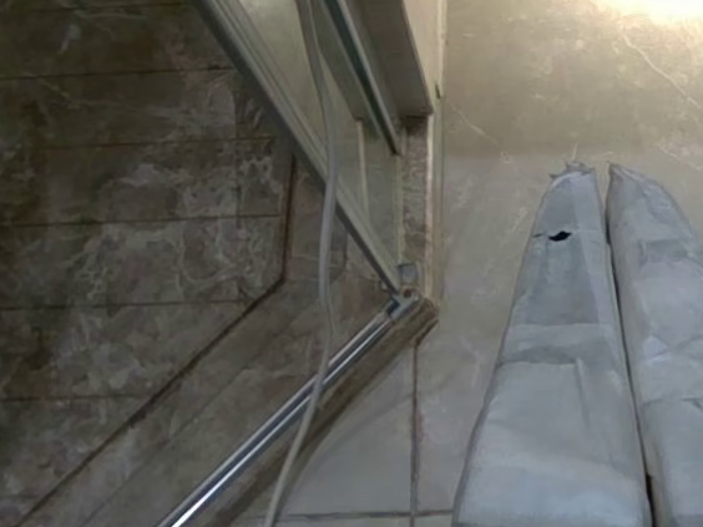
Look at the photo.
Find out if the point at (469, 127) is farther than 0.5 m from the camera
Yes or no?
Yes
